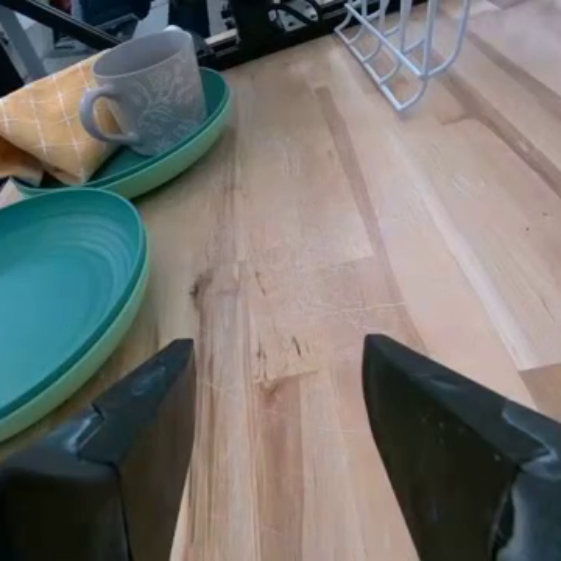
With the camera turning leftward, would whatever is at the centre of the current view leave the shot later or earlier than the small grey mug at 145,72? Earlier.
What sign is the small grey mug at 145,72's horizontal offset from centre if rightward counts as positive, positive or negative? Negative.
